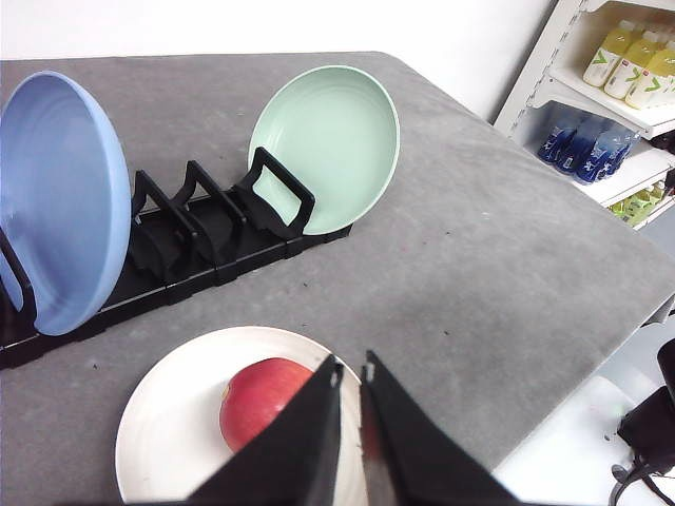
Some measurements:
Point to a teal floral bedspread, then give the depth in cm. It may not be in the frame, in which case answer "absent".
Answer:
absent
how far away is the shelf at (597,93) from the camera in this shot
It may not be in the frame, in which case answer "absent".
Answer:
Approximately 153.0cm.
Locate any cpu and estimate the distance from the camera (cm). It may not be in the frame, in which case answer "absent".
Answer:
absent
